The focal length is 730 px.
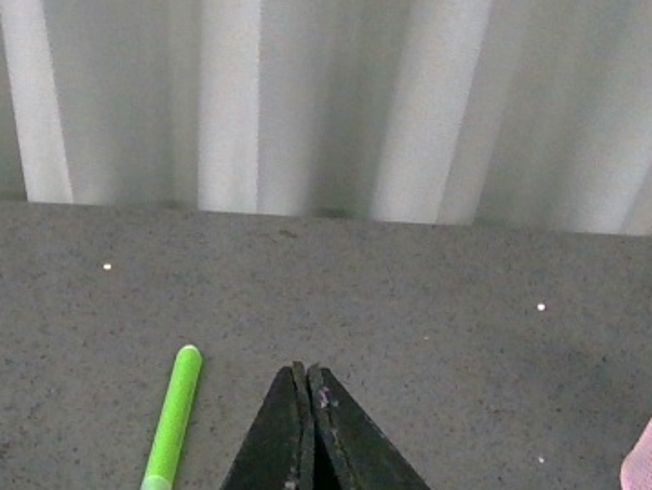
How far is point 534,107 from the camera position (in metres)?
0.608

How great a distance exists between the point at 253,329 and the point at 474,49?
24.4cm

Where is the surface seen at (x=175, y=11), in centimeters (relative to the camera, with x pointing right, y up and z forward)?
(-11.3, 17.5, 53.3)

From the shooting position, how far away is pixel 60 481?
36.0 cm

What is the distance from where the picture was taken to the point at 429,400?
447 mm

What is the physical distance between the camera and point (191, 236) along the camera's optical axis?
563 millimetres

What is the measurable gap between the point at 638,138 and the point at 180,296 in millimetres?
368

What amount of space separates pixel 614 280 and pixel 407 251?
0.512 feet

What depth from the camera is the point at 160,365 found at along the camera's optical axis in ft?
1.443

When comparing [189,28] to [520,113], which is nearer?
[189,28]

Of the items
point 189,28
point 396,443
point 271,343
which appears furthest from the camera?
point 189,28

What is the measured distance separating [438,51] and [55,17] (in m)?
0.267

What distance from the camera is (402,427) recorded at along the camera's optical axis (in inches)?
16.74

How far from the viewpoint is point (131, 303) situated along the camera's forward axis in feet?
1.591

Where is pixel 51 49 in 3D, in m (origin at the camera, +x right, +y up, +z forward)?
(-0.191, 0.137, 0.486)

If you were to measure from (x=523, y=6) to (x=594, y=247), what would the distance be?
210 millimetres

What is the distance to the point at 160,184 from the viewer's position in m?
0.631

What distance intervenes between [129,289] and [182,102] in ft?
0.548

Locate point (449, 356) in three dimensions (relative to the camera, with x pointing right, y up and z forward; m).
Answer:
(0.078, -0.072, 0.482)

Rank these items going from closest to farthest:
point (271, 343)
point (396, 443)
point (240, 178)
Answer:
point (396, 443) → point (271, 343) → point (240, 178)

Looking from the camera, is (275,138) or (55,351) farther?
(275,138)

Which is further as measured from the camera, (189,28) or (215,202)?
(215,202)

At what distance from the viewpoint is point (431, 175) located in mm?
584
